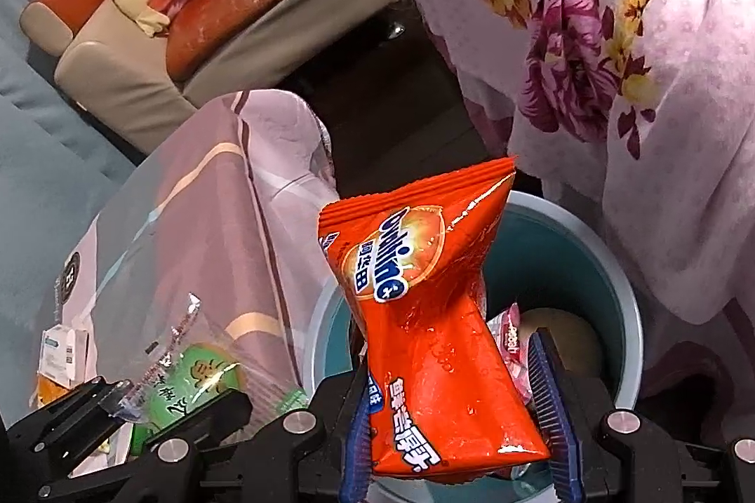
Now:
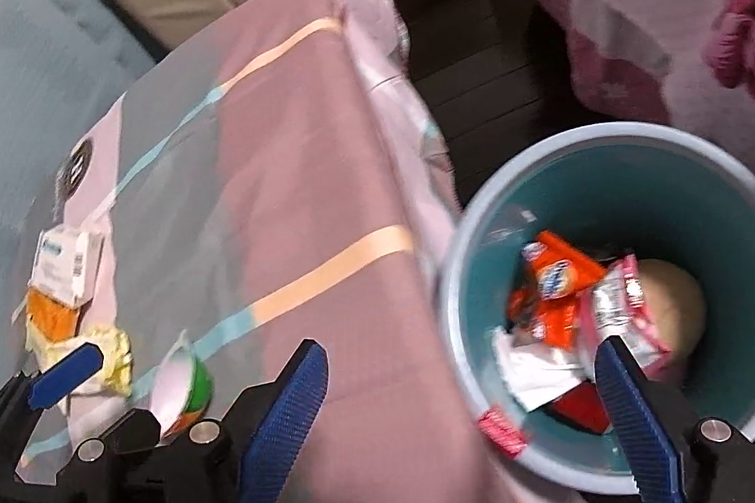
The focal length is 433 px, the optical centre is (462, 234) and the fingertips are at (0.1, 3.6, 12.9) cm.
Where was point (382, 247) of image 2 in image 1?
[242, 329]
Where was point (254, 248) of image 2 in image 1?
[174, 335]
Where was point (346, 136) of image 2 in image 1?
[229, 243]
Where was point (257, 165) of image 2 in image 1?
[177, 271]
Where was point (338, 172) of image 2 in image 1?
[222, 272]
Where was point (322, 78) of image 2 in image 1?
[217, 196]
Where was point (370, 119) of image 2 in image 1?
[256, 225]
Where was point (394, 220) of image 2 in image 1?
[253, 308]
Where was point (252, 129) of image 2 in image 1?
[175, 242]
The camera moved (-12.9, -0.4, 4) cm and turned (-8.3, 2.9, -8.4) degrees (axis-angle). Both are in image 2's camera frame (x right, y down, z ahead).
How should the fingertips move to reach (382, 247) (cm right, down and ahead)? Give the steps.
Match in image 1: (242, 329)
Lens distortion: too large to triangulate
Depth by eye ≈ 22.6 cm
Right of the camera = (x - centre x) * depth / focal length = (382 - 462) * 22.6 / 433 = -4.2 cm
Down from the camera = (y - centre y) * depth / focal length = (247 - 234) * 22.6 / 433 = 0.7 cm
From the fingertips = (right, down, depth) - fingertips = (-4.2, 0.7, 22.6) - (0.1, 3.6, 12.9) = (-4.3, -2.9, 9.7) cm
Is that point where the fingertips would close? no
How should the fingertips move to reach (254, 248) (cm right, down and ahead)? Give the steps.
Match in image 1: (174, 335)
Lens distortion: too large to triangulate
Depth by eye ≈ 24.6 cm
Right of the camera ≈ -12.9 cm
Down from the camera ≈ 0.9 cm
From the fingertips = (right, down, depth) - fingertips = (-12.9, 0.9, 24.6) - (0.1, 3.6, 12.9) = (-13.0, -2.7, 11.7) cm
Is that point where the fingertips would close? no
